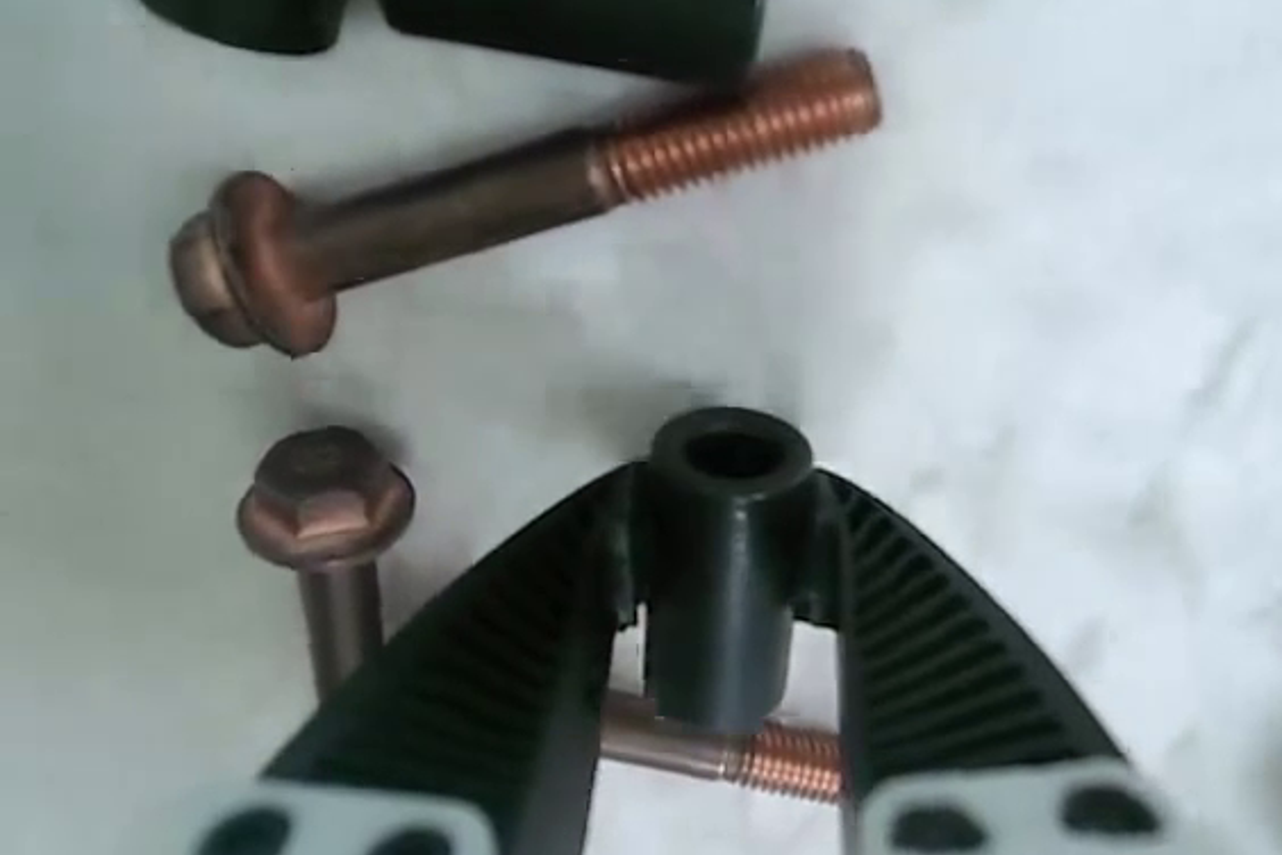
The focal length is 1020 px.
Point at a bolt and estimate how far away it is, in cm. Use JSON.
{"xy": [526, 194], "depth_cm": 11.3}
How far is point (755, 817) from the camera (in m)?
0.16
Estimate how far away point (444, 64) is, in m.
0.11
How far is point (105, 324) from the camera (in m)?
0.13
